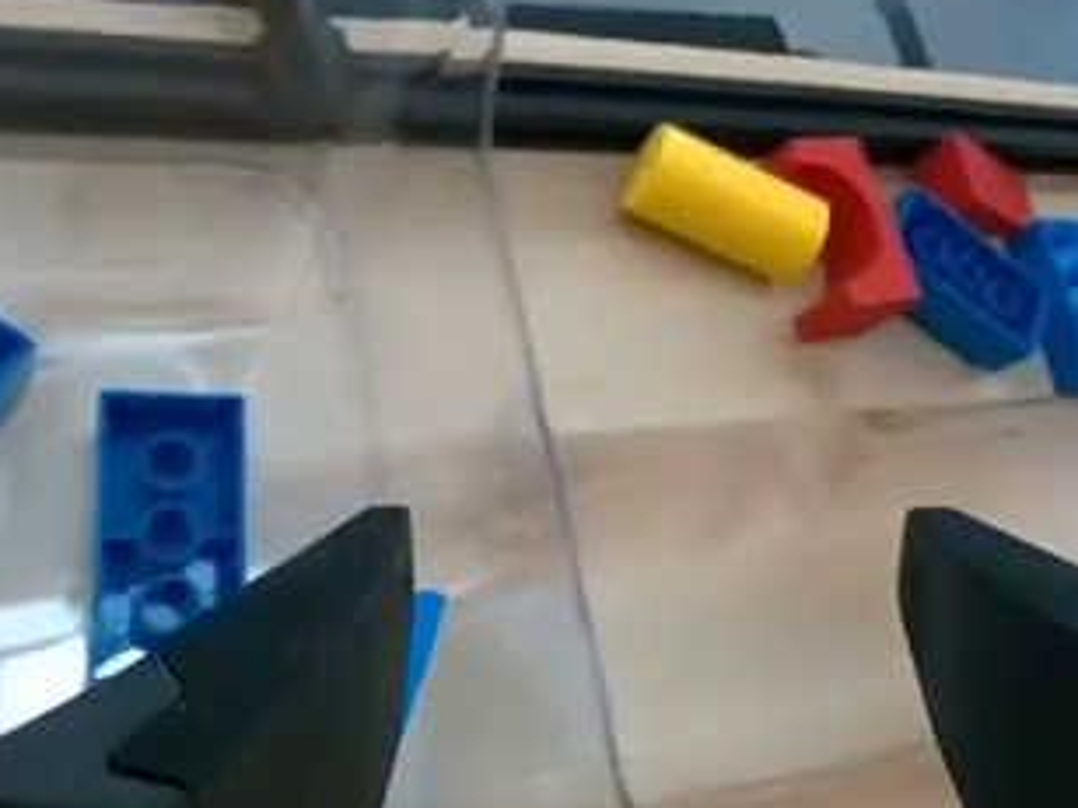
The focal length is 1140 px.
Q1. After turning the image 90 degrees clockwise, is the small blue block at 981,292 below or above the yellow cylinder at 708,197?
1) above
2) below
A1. 2)

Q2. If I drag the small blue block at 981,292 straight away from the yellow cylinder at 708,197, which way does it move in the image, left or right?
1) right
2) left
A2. 1)

